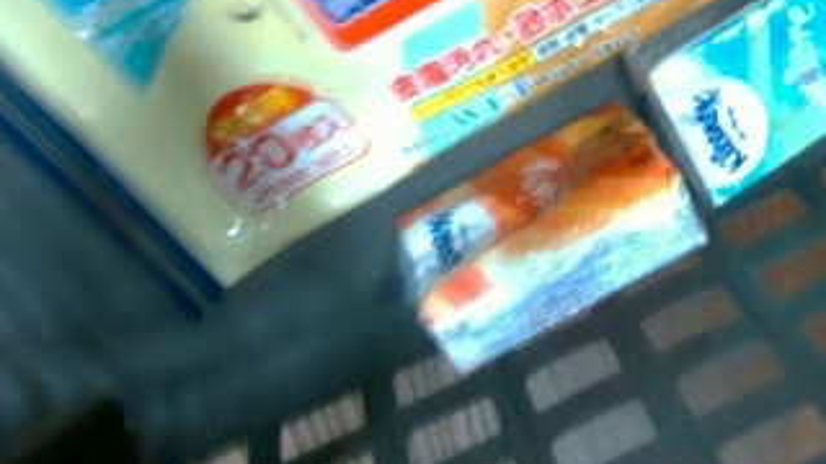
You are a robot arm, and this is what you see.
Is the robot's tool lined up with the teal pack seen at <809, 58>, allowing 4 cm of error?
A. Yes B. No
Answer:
B. No
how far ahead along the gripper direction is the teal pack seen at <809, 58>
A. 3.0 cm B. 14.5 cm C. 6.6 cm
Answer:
B. 14.5 cm
